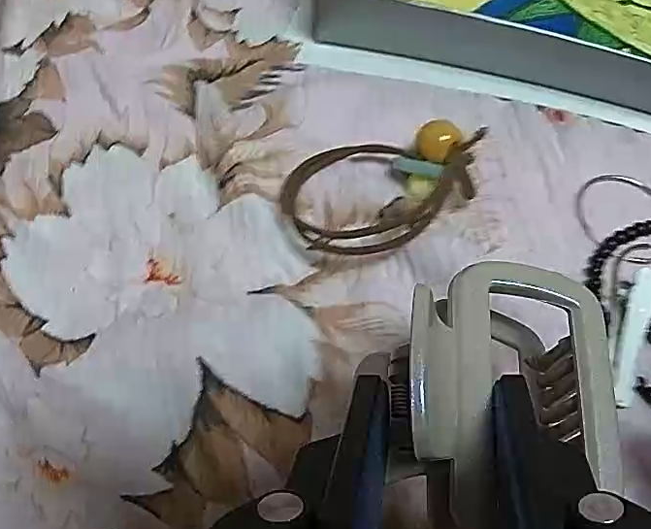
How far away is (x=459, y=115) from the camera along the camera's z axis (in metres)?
0.24

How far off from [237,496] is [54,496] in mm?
51

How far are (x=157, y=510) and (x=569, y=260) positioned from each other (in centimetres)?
15.5

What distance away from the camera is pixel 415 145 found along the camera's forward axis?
0.21m

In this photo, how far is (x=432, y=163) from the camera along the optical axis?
0.21 meters

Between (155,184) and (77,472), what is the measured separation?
0.343ft

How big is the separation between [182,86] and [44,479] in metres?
0.16

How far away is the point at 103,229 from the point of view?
0.647 feet

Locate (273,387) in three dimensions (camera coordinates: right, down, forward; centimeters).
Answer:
(-1.5, 3.4, 16.5)

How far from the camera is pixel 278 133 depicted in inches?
8.87

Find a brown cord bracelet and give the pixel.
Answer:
[377,195]

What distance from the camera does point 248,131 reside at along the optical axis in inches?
8.82

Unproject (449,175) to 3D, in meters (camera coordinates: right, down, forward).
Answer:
(0.044, -0.032, 0.209)

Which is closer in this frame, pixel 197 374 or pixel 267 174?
pixel 197 374

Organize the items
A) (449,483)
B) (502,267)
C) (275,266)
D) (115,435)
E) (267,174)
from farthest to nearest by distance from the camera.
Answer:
(267,174) > (275,266) > (115,435) > (502,267) > (449,483)

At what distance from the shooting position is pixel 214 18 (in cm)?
26.9

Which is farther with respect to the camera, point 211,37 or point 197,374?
point 211,37

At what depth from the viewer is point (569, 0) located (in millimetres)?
297
